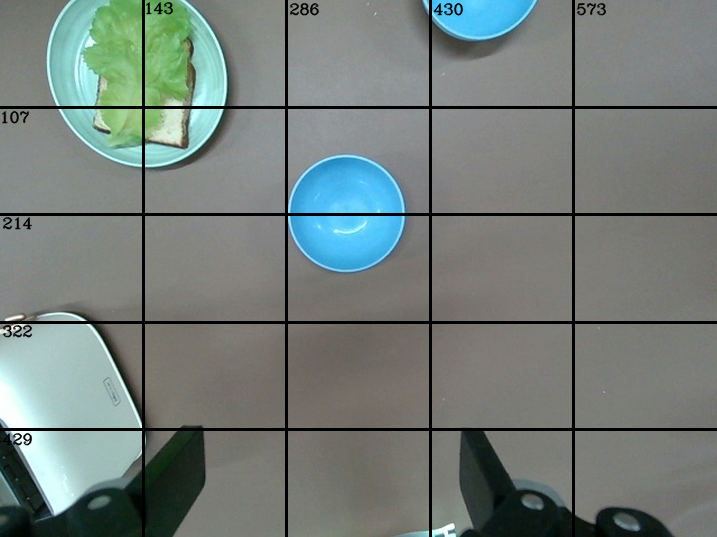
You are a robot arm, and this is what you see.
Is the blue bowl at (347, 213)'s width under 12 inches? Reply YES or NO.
YES
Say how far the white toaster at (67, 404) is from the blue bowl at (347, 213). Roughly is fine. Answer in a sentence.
It's about 15 inches.
